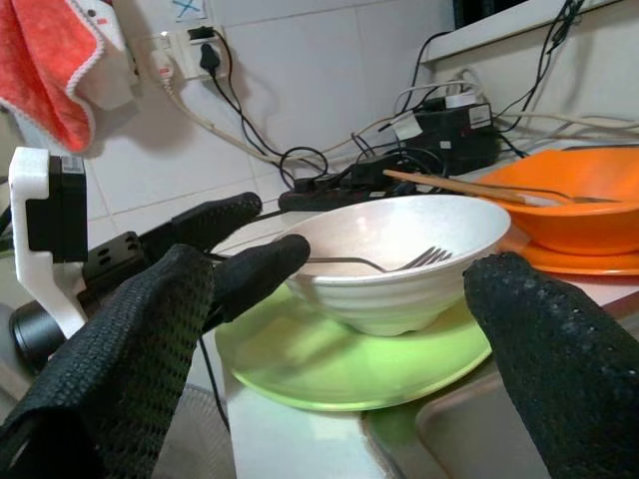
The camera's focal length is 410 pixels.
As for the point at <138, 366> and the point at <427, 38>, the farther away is the point at <427, 38>.
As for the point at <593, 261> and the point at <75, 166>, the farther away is the point at <593, 261>.
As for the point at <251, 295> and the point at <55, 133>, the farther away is the point at <55, 133>.
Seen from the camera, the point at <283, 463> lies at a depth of 19.5cm.
